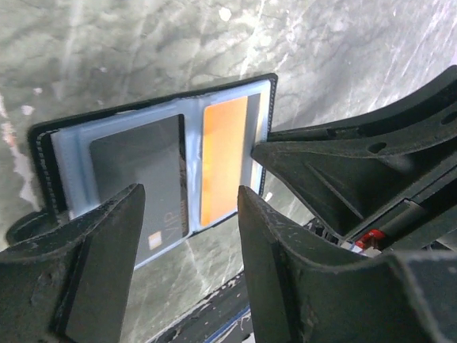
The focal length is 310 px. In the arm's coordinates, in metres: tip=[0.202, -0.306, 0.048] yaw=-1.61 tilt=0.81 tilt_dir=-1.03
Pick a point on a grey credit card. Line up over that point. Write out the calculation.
Grey credit card: pixel (144, 154)
Going straight down, the gripper lands at: (165, 168)
Error right in the picture ≈ -0.012 m
Error up in the picture ≈ 0.012 m
Picture right, in the arm's axes = (cos(yaw), sin(yaw)) = (cos(-1.61), sin(-1.61)) = (-0.039, -0.999)
Picture up, in the arm's axes = (-sin(yaw), cos(yaw)) = (0.999, -0.039)
Move = error right × picture right + error up × picture up = -0.012 × (-0.039, -0.999) + 0.012 × (0.999, -0.039) = (0.012, 0.012) m
Goal = tip + move = (0.202, -0.306) + (0.012, 0.012) = (0.214, -0.294) m
Length of the move = √(0.012² + 0.012²) = 0.017 m
Lined up already (within 0.02 m)? 0.017 < 0.02, so yes
